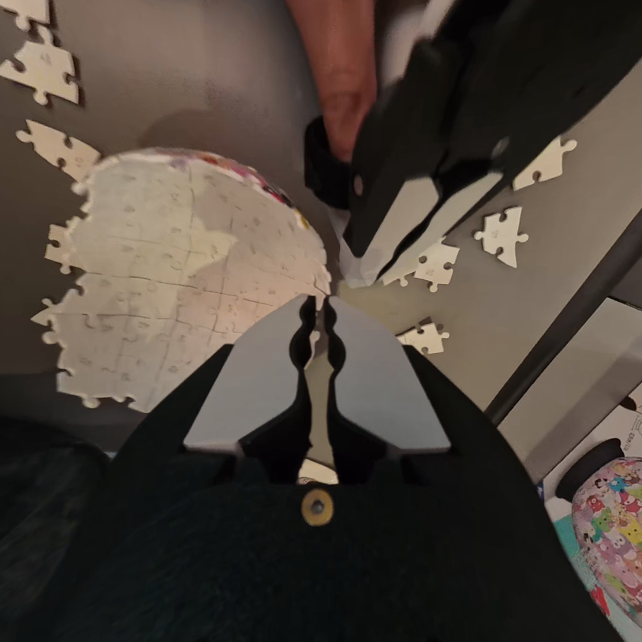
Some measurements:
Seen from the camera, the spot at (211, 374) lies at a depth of 8.2 centimeters.
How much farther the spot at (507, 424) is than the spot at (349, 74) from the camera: 16.7 centimeters.
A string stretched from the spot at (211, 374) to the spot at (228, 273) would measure 11.9 centimeters.
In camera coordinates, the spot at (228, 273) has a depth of 18.6 centimeters.
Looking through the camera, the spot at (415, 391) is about 7.7 centimeters away.
